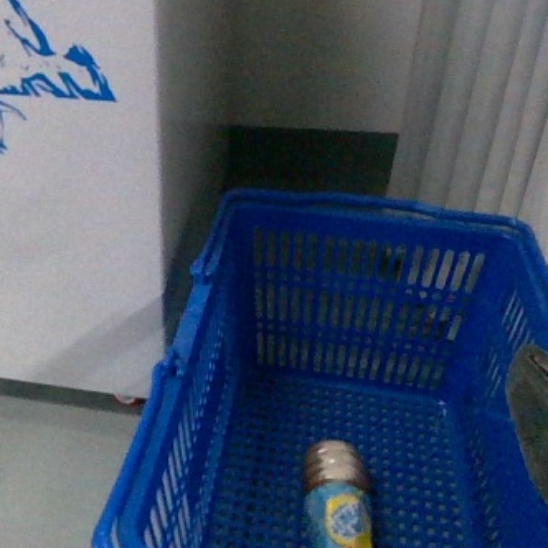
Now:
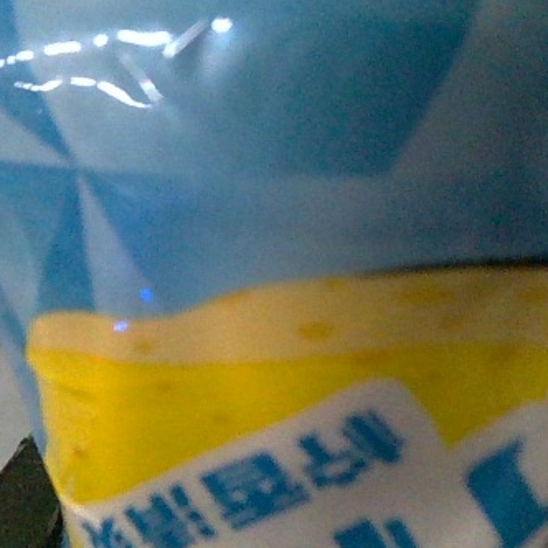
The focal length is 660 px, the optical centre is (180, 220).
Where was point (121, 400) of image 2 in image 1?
moved
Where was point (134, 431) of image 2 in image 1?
moved
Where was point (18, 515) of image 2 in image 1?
on the gripper
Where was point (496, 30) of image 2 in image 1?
out of view
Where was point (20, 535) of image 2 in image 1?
on the gripper
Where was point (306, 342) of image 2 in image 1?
out of view
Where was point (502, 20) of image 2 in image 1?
out of view
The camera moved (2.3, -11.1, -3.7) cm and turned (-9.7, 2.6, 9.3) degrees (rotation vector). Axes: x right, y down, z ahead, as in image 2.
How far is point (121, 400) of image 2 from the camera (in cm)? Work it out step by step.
Same point in image 1: it moved, so can't triangulate
Estimated depth ≈ 7.2 cm
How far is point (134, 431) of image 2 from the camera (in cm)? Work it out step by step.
Same point in image 1: it moved, so can't triangulate
Estimated depth ≈ 6.9 cm
